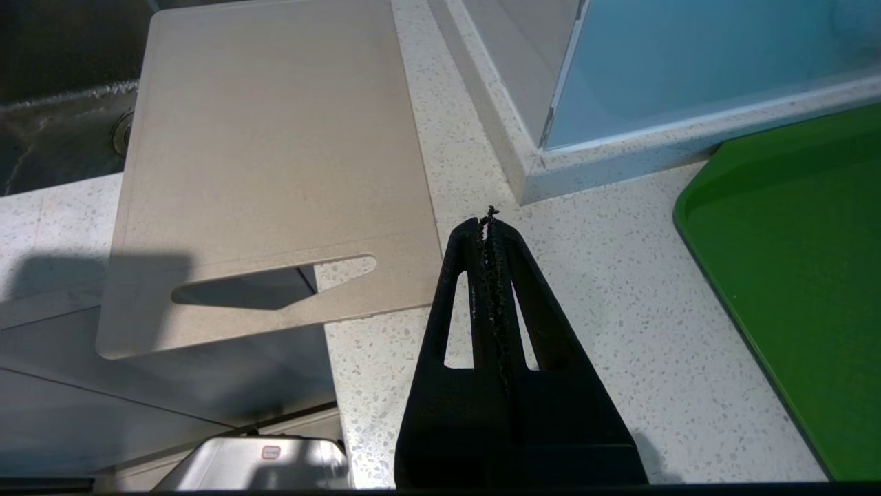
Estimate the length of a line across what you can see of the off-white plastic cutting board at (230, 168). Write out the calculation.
Physical size ≈ 26.7 cm
Edge pixels: (122, 187), (417, 137)
Size in pixels = sqrt((417 - 122)^2 + (187 - 137)^2) = 299 px
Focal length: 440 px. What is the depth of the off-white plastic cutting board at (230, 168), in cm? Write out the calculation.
Depth = focal length * physical size / size in pixels = 440 * 26.7 / 299 = 39.3 cm
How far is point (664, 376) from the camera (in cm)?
29.9
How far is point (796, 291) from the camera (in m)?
0.328
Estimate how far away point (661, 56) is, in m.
0.280
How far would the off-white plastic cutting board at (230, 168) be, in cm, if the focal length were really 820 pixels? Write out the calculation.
Depth = focal length * physical size / size in pixels = 820 * 26.7 / 299 = 73.2 cm
